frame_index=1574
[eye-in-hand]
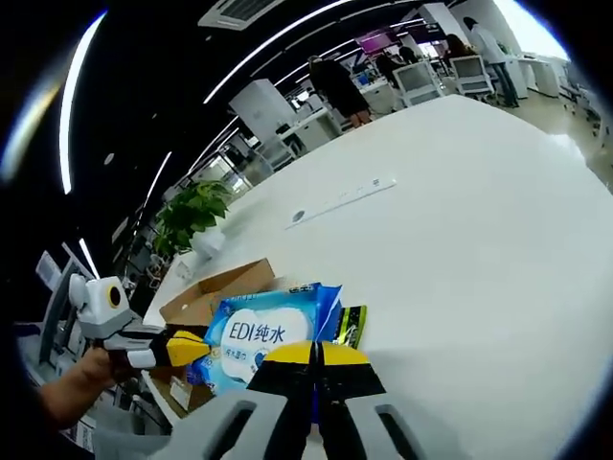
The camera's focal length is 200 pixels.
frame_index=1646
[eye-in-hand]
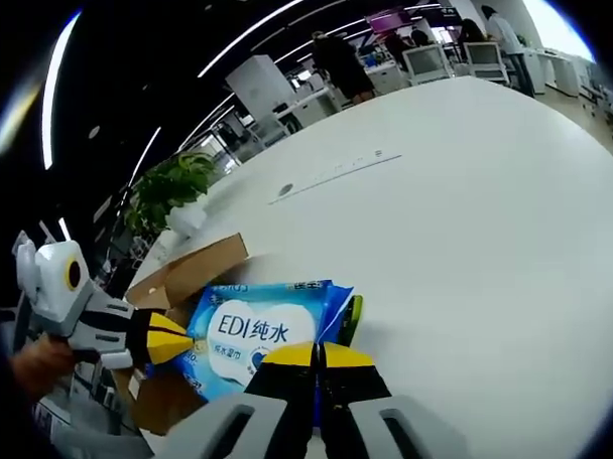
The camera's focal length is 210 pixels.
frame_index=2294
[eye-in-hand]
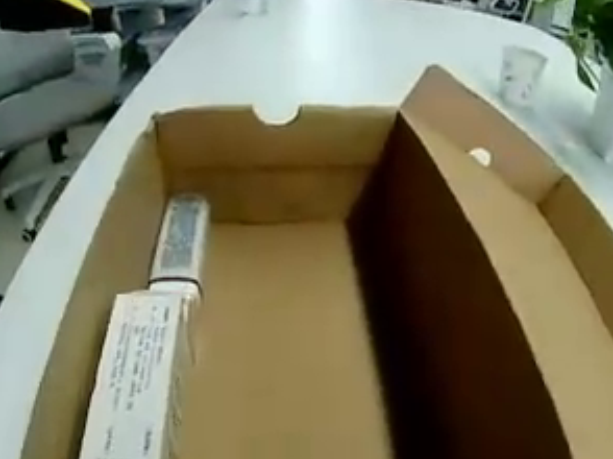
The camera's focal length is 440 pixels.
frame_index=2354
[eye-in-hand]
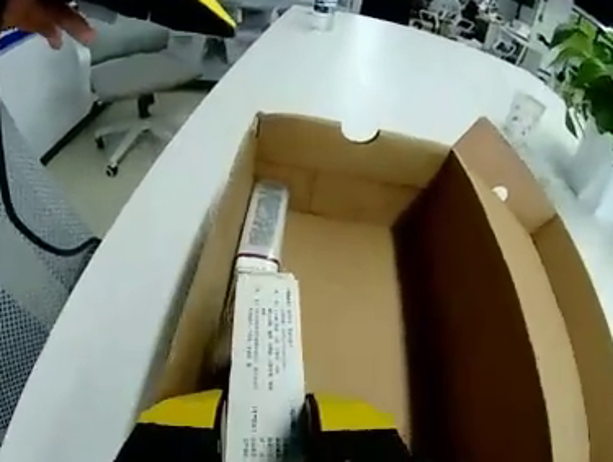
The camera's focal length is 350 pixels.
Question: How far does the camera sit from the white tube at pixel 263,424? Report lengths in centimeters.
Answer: 10.1

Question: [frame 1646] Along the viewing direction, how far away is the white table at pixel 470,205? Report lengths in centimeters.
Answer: 17.7

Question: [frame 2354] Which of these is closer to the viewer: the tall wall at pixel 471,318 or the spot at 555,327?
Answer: tall wall at pixel 471,318

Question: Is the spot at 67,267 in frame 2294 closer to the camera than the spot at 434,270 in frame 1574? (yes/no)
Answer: no

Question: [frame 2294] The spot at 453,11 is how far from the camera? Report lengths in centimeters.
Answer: 130.5

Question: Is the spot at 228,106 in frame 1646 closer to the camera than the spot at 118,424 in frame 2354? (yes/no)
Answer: no

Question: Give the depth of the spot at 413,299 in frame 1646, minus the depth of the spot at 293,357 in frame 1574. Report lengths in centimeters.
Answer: 6.5

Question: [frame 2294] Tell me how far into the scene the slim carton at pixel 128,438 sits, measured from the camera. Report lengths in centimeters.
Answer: 12.0

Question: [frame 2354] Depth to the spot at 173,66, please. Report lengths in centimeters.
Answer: 138.7

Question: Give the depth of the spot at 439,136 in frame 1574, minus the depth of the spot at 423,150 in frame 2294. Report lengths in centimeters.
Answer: 16.3

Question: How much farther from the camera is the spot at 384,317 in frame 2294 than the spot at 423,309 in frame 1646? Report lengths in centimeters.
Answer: 10.5

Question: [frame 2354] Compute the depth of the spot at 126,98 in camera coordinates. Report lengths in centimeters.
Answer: 125.5

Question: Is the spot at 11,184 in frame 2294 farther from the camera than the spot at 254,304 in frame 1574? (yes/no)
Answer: yes

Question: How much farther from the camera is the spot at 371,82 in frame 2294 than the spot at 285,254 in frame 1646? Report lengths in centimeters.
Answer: 27.3

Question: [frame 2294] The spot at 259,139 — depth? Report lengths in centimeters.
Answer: 26.7

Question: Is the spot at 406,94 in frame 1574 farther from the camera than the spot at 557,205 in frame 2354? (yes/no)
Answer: yes

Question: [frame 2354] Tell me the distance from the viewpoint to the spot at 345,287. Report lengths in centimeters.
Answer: 24.9

